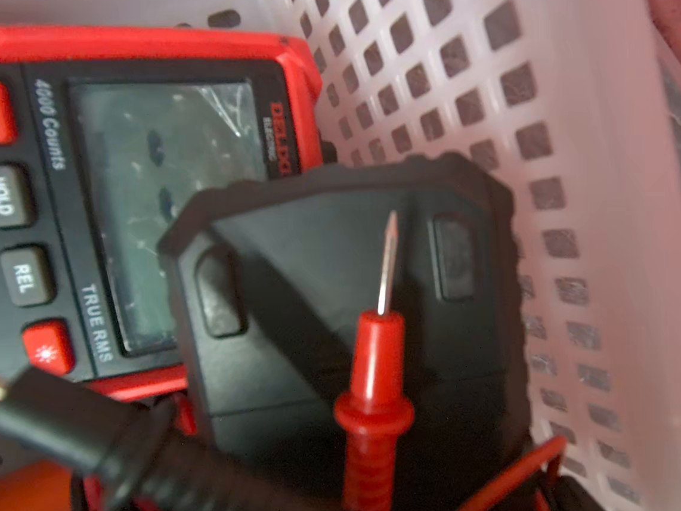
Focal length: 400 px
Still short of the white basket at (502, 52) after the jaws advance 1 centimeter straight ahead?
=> Yes
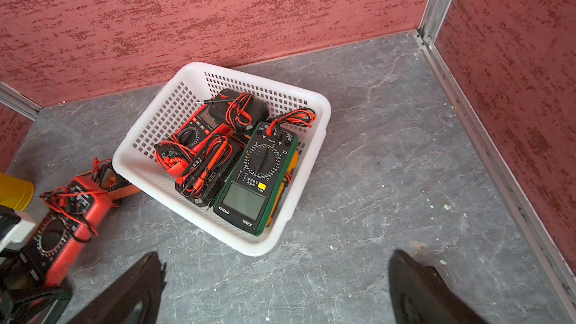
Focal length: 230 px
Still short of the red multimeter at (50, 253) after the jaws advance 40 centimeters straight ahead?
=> No
